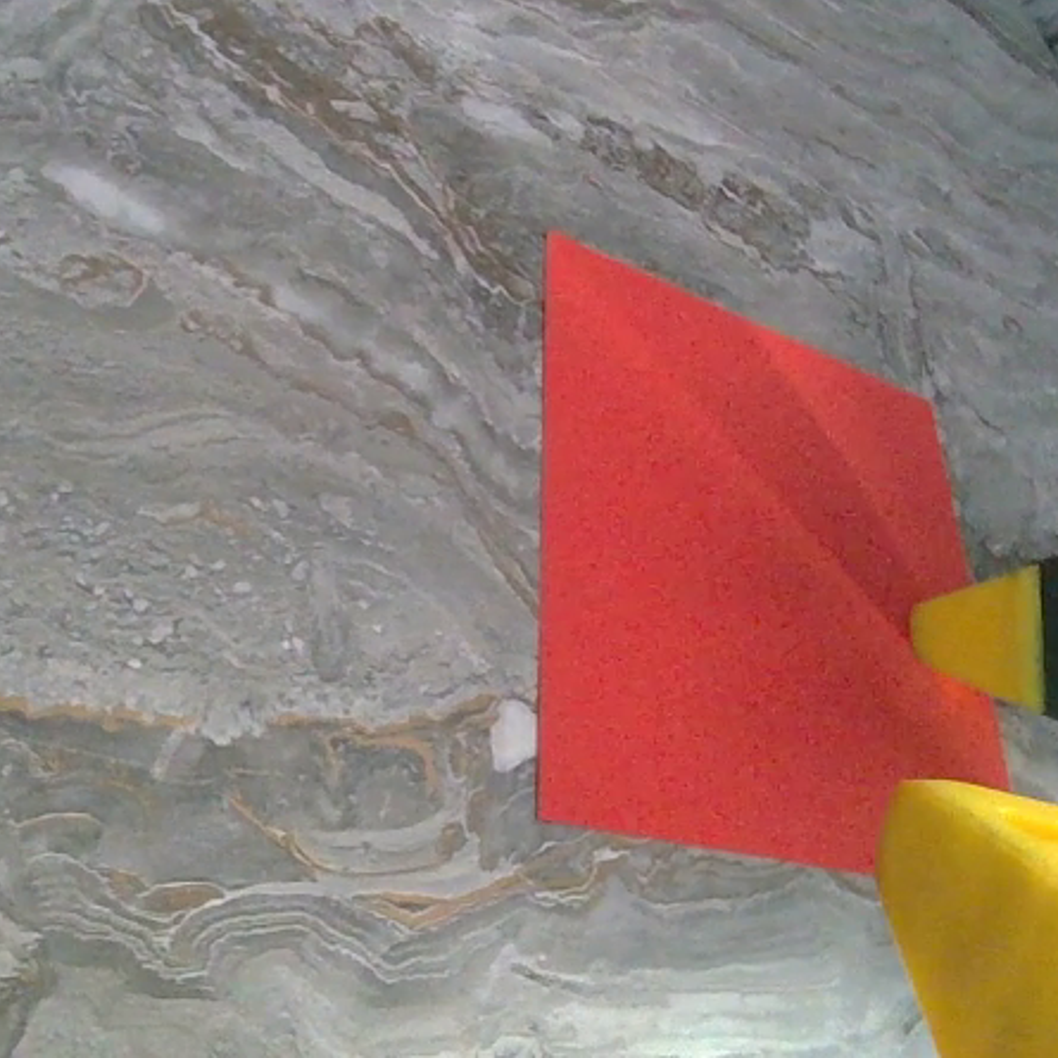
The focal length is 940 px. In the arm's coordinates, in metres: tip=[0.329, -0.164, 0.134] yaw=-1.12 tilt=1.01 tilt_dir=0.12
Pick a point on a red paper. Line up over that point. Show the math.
Red paper: pixel (752, 521)
Going straight down, the gripper lands at: (140, 906)
Gap right in the picture ≈ 0.189 m
Gap up in the picture ≈ 0.124 m
Picture right, in the arm's axes = (cos(yaw), sin(yaw)) = (cos(-1.12), sin(-1.12)) = (0.436, -0.900)
Picture up, in the arm's axes = (-sin(yaw), cos(yaw)) = (0.900, 0.436)
Move = gap right × picture right + gap up × picture up = 0.189 × (0.436, -0.900) + 0.124 × (0.900, 0.436) = (0.194, -0.116) m
Goal = tip + move = (0.329, -0.164) + (0.194, -0.116) = (0.523, -0.280) m
Length of the move = √(0.194² + (-0.116)²) = 0.226 m
Lined up before moving (within 0.02 m)? 0.226 ≥ 0.02, so no
